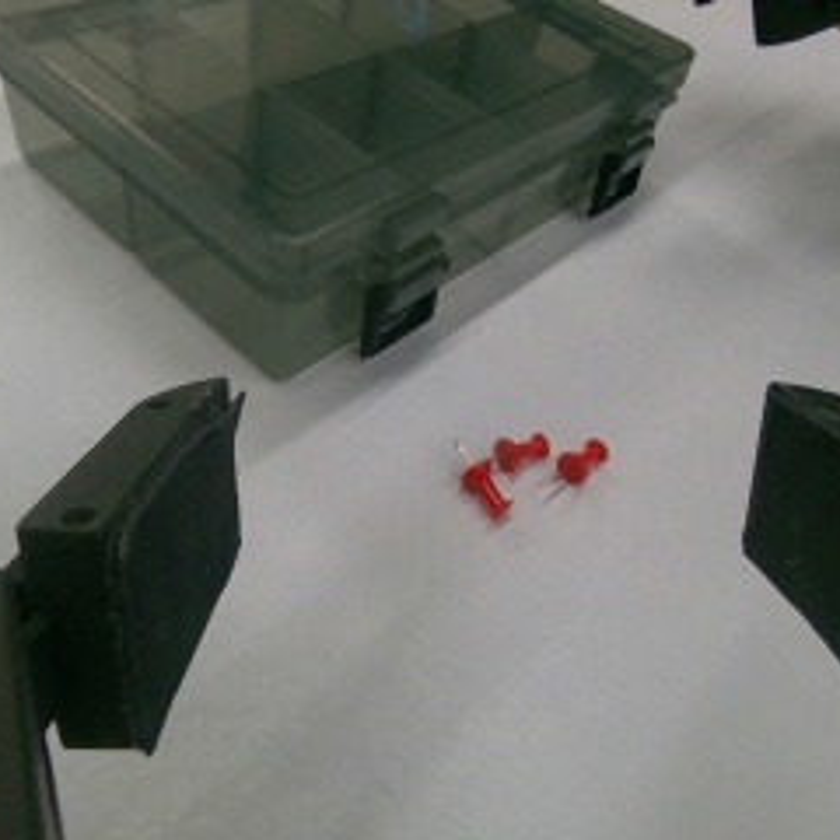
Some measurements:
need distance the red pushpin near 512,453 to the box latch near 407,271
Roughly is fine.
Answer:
My estimate is 54 millimetres.
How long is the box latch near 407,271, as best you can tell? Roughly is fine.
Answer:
Approximately 43 millimetres.
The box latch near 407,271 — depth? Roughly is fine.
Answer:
It's about 197 millimetres away.
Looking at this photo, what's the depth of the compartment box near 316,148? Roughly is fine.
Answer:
Approximately 197 millimetres.
